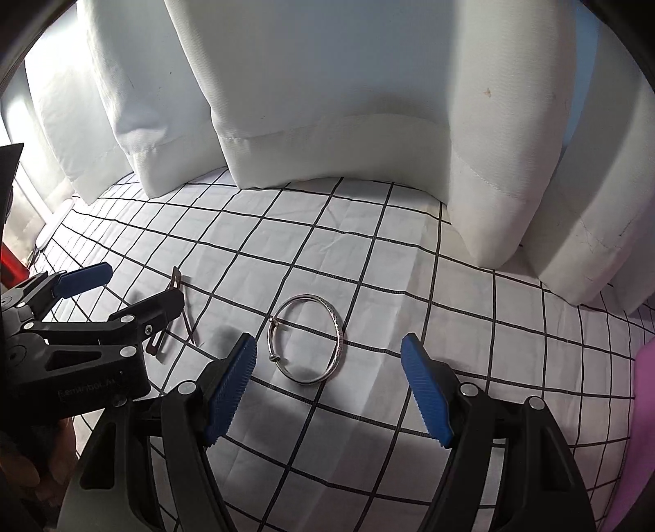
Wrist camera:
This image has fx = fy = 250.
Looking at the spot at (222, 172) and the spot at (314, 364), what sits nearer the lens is the spot at (314, 364).
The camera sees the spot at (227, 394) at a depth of 0.078 m.
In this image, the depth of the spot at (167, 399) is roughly 0.062 m.
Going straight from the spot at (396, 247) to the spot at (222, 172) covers 0.213 m.
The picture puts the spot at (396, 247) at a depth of 0.169 m.
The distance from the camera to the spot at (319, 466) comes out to 0.098 m.
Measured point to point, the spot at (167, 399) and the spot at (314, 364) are 0.082 m apart.
